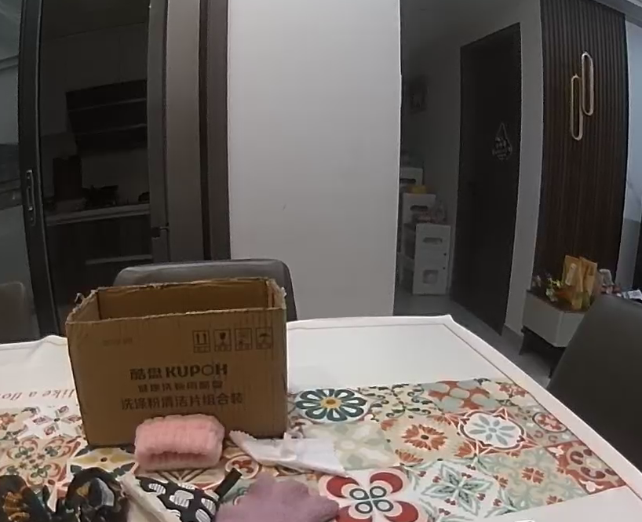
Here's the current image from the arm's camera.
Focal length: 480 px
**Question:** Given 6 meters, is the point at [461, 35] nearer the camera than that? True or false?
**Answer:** true

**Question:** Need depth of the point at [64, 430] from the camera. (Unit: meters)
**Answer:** approx. 0.515 meters

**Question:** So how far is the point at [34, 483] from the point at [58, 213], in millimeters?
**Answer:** approx. 3610 millimeters

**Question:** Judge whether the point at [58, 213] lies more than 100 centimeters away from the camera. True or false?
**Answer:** true

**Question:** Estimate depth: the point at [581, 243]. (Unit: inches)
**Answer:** approx. 106.0 inches

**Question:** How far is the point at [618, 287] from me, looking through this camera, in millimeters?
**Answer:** approx. 2646 millimeters

